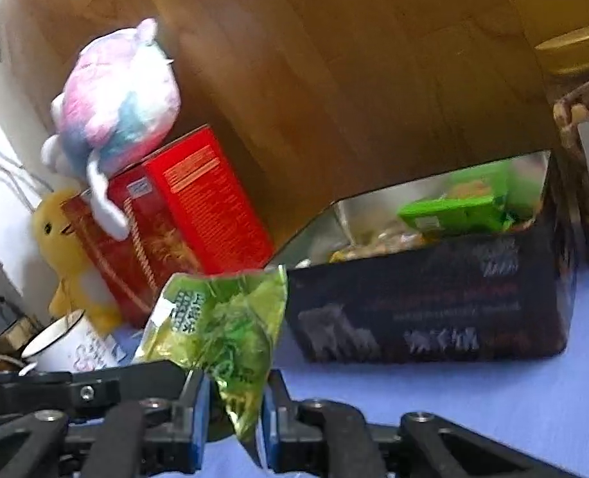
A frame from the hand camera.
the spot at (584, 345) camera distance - 23.4 cm
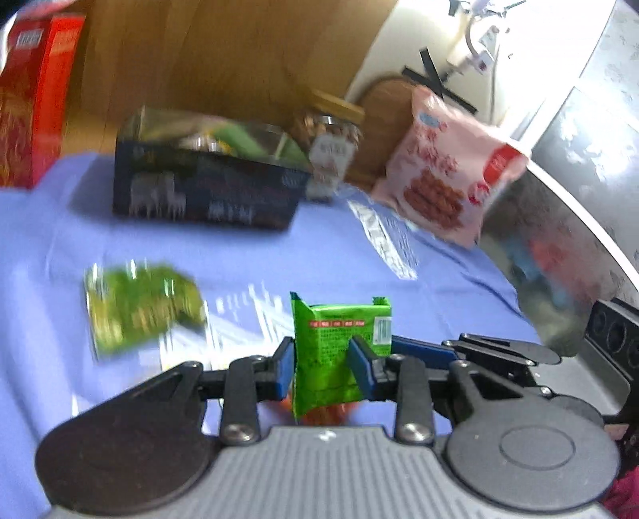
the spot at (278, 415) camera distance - 18.2 cm
